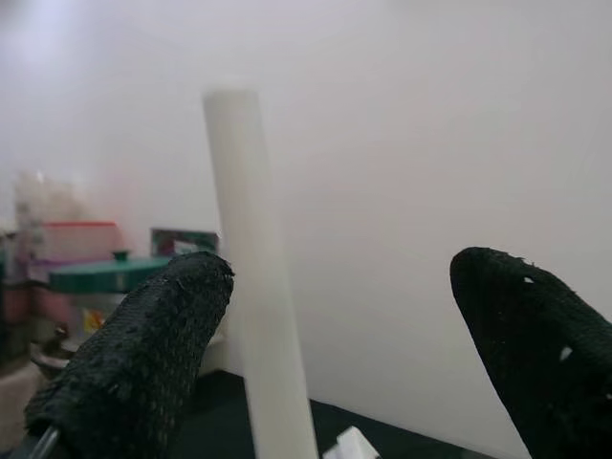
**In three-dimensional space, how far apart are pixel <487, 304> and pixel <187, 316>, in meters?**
0.06

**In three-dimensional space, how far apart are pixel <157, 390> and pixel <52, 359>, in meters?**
1.02

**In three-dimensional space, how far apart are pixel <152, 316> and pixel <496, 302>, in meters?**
0.07

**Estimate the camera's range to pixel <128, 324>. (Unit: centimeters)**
6

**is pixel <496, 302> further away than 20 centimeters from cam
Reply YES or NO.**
NO

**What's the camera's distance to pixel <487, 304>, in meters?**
0.09

